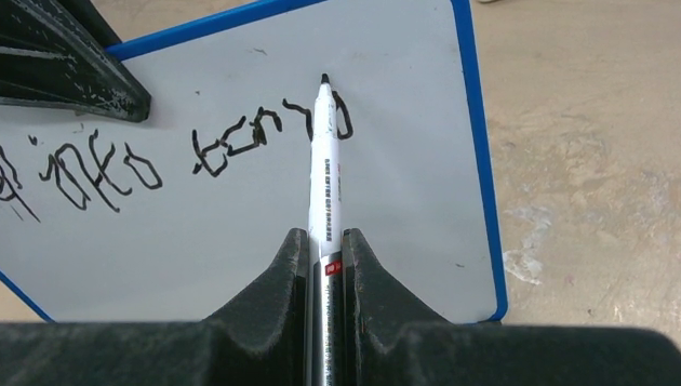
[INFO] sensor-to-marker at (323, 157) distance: 0.15 meters
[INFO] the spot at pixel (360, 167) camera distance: 0.21 meters
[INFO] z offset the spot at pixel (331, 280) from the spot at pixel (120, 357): 0.08 meters
